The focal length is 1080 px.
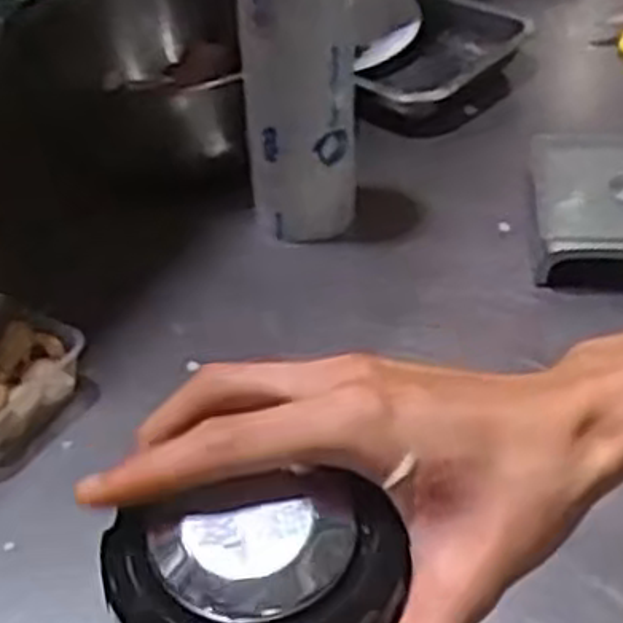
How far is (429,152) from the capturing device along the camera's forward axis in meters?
1.108

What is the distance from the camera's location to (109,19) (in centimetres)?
110.9

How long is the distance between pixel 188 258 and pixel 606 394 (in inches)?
24.14

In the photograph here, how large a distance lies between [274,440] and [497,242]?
63.1 centimetres

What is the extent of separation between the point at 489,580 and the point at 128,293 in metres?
0.609

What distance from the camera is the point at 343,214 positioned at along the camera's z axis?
3.096 ft

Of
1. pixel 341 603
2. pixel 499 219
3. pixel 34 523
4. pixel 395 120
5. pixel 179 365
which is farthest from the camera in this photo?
pixel 395 120

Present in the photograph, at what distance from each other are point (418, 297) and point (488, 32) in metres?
0.461

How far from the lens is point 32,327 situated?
791mm

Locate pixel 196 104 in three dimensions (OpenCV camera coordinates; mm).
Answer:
(-97, -171, 940)

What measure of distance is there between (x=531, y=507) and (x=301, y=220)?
625 mm

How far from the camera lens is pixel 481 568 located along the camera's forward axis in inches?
12.92

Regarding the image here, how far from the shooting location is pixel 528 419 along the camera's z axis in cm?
34.3

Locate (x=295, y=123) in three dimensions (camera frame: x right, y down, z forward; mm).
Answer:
(-13, -148, 896)

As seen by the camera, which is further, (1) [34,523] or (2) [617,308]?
(2) [617,308]

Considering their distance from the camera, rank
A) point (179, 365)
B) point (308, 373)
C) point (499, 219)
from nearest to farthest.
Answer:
1. point (308, 373)
2. point (179, 365)
3. point (499, 219)

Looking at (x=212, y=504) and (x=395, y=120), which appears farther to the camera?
(x=395, y=120)

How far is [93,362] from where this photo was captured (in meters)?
0.818

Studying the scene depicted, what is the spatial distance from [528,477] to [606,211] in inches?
23.29

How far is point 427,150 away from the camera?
110.7 centimetres

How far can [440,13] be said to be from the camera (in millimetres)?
1240

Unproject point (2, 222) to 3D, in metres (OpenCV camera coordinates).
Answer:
(-0.264, -0.074, 0.940)

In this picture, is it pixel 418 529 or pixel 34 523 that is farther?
pixel 34 523
